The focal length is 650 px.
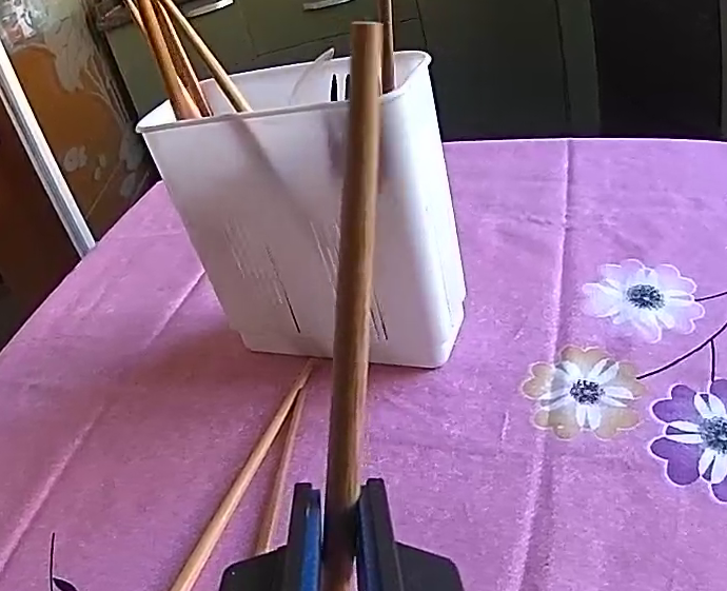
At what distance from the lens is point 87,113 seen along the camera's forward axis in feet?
5.13

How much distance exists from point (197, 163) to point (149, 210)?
1.104 feet

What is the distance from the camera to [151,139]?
1.009 ft

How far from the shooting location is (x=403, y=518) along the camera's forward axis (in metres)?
0.28

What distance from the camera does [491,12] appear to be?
1.70 m

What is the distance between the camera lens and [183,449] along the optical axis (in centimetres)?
34.6

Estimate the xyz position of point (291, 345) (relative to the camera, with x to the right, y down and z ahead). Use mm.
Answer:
(-42, 29, 380)

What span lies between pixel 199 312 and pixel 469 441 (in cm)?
22.7

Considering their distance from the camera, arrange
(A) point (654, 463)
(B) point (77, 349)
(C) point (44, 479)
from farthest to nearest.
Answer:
1. (B) point (77, 349)
2. (C) point (44, 479)
3. (A) point (654, 463)

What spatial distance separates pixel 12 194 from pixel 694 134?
1.46 metres

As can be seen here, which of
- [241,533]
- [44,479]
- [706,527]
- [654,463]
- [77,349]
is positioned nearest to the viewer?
[706,527]

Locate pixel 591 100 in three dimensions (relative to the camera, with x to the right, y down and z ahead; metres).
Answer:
(0.631, -0.545, 1.666)

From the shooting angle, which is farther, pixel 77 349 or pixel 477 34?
pixel 477 34

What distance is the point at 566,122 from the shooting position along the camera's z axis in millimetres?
1916

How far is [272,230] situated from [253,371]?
0.10 m

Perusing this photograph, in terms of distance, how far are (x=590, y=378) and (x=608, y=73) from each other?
1402 millimetres

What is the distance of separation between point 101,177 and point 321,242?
1.46m

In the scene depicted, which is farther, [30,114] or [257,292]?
[30,114]

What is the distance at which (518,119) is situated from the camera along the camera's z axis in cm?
191.5

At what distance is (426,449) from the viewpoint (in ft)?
1.01

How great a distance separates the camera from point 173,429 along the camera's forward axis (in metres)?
0.36

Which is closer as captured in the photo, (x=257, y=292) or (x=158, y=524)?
(x=158, y=524)

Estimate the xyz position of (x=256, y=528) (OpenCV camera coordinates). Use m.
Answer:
(-0.051, 0.111, 0.293)
